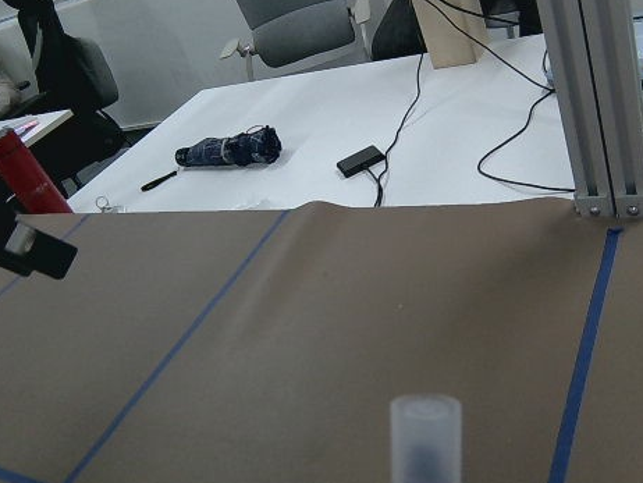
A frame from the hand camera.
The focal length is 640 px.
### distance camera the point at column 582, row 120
The point at column 582, row 120 sits 516 mm from the camera.

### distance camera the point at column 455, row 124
The point at column 455, row 124 sits 1053 mm from the camera.

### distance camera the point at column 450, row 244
The point at column 450, row 244 sits 631 mm from the camera.

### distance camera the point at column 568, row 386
The point at column 568, row 386 sits 450 mm from the camera.

